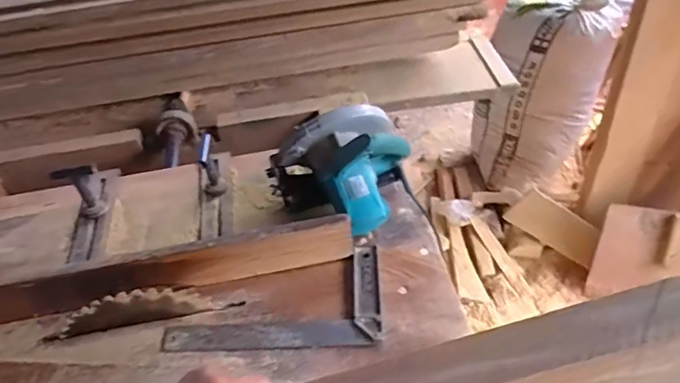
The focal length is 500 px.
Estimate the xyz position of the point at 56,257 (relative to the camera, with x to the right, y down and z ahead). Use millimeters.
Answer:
(-515, 120, 906)

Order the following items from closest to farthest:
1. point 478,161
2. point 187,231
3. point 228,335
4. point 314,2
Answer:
point 228,335
point 187,231
point 314,2
point 478,161

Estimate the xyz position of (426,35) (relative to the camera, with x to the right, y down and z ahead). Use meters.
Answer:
(0.242, -0.438, 1.397)

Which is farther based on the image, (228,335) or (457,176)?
(457,176)

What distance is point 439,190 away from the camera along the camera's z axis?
2.058 meters

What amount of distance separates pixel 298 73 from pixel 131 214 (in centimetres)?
64.9

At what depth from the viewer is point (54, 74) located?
133.0cm

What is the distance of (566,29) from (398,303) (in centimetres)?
126.2

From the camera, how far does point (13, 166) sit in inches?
49.52

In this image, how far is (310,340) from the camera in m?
0.770

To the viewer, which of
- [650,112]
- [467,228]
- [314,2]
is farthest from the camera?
[467,228]

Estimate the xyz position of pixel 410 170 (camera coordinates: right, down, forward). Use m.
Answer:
(0.311, -0.092, 2.209)

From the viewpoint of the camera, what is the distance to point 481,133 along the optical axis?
6.644ft

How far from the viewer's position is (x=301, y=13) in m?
1.302

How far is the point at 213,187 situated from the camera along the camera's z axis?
1.015 meters

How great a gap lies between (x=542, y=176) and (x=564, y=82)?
35.9cm

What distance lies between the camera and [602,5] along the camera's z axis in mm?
1563

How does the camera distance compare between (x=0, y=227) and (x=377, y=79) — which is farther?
(x=377, y=79)

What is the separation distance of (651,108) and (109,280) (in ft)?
4.908

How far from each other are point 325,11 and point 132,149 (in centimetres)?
61.3

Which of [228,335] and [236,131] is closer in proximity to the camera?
[228,335]

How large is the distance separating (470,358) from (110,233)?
789mm

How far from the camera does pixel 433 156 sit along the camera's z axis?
2.202 m
